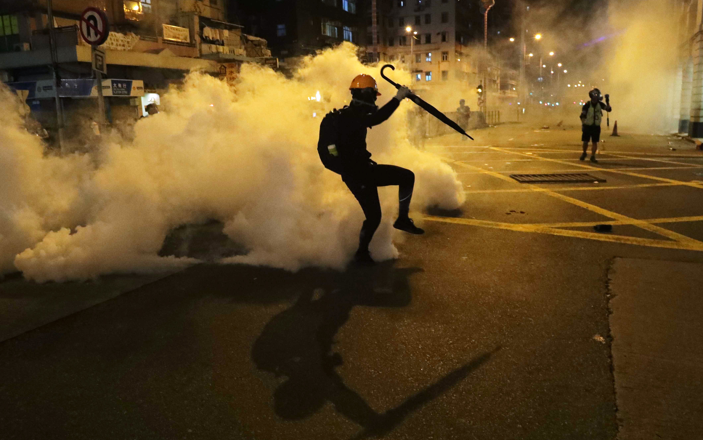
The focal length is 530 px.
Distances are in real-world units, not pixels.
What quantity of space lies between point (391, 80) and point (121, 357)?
396cm

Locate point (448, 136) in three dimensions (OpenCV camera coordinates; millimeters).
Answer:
(4780, -4148, 26172)

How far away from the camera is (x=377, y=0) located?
220 feet

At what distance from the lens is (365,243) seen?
17.1ft

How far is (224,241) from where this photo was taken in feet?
20.6

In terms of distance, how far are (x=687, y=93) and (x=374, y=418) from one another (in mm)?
28259

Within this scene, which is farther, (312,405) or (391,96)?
(391,96)

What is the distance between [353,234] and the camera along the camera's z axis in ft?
18.1

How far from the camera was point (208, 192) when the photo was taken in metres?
7.14

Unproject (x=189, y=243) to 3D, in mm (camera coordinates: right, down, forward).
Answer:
(-1917, 275, 6254)

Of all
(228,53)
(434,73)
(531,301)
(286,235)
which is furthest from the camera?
(434,73)

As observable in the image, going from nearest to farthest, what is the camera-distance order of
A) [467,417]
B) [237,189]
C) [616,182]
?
[467,417] < [237,189] < [616,182]

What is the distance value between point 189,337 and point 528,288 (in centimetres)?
279

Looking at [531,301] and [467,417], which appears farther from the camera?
[531,301]

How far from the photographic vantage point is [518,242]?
19.6 feet

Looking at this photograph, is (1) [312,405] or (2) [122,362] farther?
(2) [122,362]

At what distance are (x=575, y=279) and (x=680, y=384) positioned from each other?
182 centimetres

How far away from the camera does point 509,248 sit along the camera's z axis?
5707 millimetres

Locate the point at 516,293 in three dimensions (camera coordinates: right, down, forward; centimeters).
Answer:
(138, 61, 442)

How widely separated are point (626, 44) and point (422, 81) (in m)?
38.4

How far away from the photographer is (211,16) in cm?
3328

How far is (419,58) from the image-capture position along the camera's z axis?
76.6m

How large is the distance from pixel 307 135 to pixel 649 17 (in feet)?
113
